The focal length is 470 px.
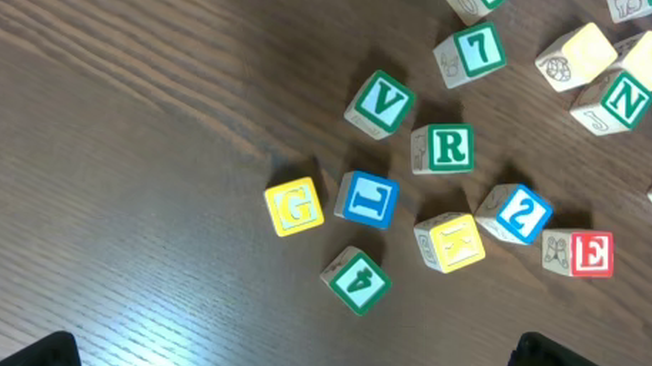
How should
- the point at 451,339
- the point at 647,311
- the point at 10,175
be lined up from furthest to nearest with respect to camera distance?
the point at 647,311 > the point at 451,339 > the point at 10,175

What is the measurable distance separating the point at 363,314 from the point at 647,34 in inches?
10.36

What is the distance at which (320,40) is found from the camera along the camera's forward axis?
1.038ft

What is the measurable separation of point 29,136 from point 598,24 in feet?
1.32

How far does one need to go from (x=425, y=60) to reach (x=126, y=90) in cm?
20.3

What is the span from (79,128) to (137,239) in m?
0.08

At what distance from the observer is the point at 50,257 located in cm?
28.2

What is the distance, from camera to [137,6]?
29.6 cm

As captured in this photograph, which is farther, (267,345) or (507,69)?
(507,69)

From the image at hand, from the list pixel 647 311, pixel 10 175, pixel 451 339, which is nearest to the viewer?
pixel 10 175

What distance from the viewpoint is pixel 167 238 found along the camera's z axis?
0.29 metres

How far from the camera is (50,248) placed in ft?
0.93

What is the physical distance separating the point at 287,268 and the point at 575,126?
0.756 feet

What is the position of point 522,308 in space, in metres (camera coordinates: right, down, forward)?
(0.139, 0.090, 0.337)

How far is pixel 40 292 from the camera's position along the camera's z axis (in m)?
0.28

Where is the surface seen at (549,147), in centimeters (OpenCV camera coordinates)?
(15.9, -2.5, 34.3)

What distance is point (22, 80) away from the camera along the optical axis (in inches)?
11.11

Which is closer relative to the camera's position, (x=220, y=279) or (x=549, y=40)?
(x=220, y=279)

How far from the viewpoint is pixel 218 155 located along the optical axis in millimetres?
303

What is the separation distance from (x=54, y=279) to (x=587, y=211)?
0.37 m

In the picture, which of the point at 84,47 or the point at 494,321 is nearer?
the point at 84,47

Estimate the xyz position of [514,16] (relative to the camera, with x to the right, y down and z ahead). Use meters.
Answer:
(0.132, -0.118, 0.341)

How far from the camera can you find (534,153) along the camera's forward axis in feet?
1.12
